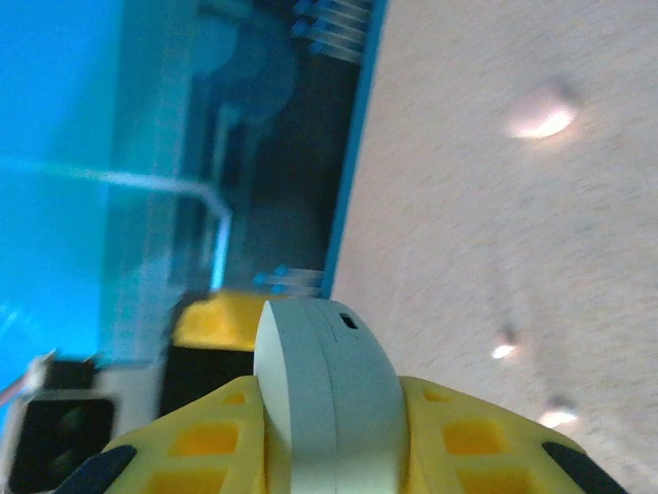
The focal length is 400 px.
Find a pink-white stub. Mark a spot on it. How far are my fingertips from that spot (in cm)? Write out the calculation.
Where the fingertips would meet: at (336, 400), depth ≈ 9.3 cm
Pink-white stub: at (545, 112), depth ≈ 33.8 cm
Forward = object depth − fingertip depth = 33.8 − 9.3 = 24.5 cm
Right of the fingertips ≈ 18.1 cm
Down from the fingertips ≈ -15.2 cm
Total distance = √(forward² + right² + down²) = √(24.5² + 18.1² + (-15.2)²) = 34.0 cm
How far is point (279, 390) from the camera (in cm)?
7.8
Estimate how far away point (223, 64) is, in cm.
68.5
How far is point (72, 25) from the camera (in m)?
0.599
